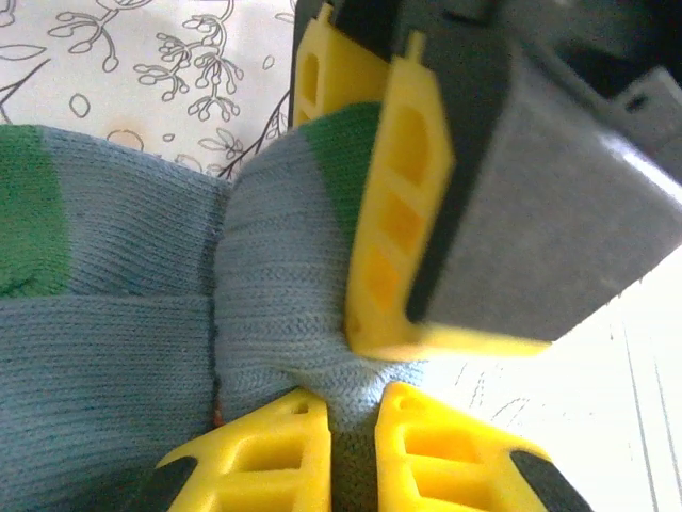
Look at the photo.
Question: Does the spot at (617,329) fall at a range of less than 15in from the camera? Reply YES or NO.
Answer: YES

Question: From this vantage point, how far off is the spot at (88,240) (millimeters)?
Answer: 90mm

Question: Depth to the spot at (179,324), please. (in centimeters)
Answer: 9.2cm

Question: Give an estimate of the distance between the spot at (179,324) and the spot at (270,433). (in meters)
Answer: 0.035m

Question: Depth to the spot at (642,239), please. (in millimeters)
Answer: 63mm

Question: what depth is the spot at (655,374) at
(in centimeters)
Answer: 23.6cm

